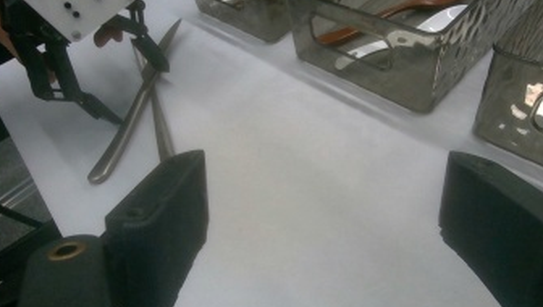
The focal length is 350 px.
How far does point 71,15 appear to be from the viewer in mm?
256

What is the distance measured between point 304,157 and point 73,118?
0.25 meters

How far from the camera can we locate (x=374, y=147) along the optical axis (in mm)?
267

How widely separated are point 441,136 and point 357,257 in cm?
11.6

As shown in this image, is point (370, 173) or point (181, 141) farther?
point (181, 141)

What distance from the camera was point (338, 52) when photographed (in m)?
0.30

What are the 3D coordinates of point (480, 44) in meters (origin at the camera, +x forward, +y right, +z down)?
(0.276, 0.172, -0.090)

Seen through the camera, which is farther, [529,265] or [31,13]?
[31,13]

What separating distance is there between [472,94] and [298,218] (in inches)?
6.98

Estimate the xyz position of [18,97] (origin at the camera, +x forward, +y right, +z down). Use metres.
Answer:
(0.419, -0.292, -0.065)

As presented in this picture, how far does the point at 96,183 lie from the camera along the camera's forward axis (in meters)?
0.31

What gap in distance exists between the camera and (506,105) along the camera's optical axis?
0.706 feet

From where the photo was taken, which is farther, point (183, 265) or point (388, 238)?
point (388, 238)

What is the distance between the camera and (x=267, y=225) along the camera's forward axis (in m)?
0.25

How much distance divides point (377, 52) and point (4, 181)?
1.52 m

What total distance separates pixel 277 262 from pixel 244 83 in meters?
0.19

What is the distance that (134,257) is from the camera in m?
0.07

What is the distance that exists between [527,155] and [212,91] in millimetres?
272

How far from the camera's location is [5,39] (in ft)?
0.93

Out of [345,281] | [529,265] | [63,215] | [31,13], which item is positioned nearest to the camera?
[529,265]

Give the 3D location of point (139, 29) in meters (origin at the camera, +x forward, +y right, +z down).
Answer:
(0.331, -0.122, -0.115)

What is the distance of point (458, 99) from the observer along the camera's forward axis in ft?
0.91

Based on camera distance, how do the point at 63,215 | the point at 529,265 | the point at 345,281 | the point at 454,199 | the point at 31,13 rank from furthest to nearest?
the point at 63,215
the point at 31,13
the point at 345,281
the point at 454,199
the point at 529,265
